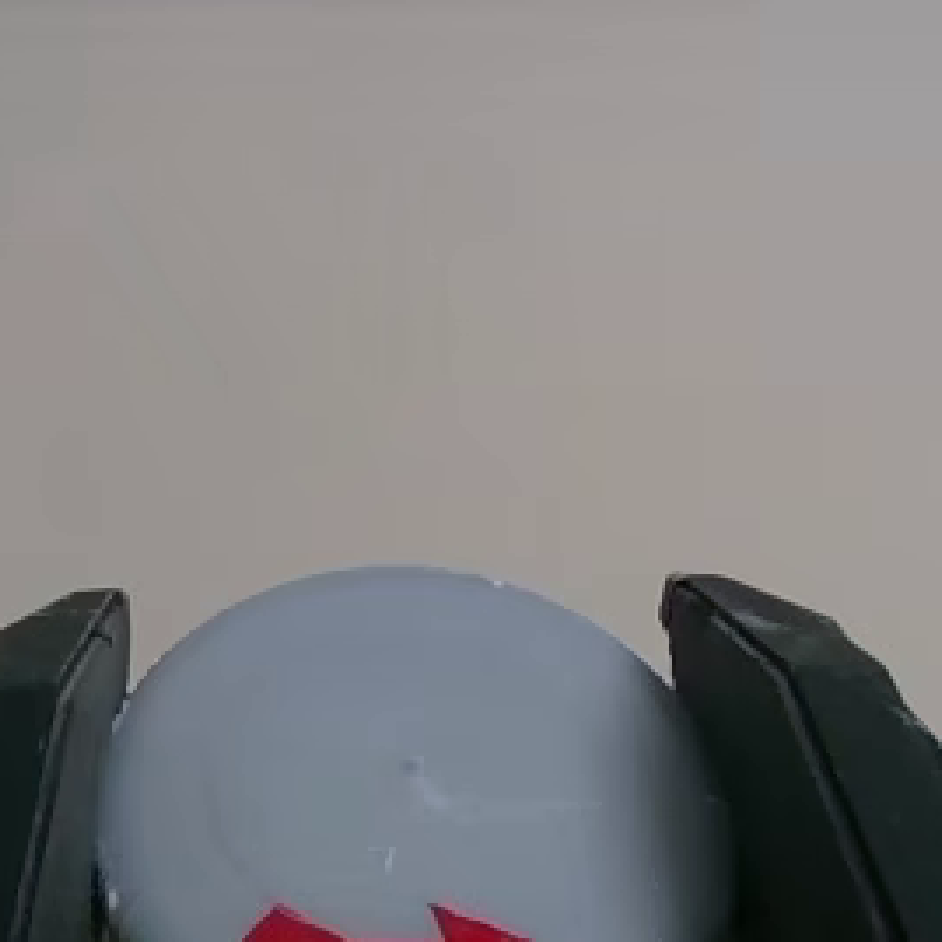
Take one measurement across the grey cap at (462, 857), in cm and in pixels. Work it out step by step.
Real span ≈ 4.8 cm
Endpoints: (99, 857), (726, 857)
Span in the image = 726 − 99 = 627 px
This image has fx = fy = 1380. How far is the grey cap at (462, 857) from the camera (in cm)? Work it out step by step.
Distance from the camera = focal length × real span / span in the image = 1380 × 4.8 / 627 = 10.6 cm
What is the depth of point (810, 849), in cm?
9.1
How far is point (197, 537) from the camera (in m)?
0.237
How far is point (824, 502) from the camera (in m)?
0.235
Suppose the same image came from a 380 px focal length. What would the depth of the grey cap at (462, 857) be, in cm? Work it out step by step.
Distance from the camera = focal length × real span / span in the image = 380 × 4.8 / 627 = 2.9 cm
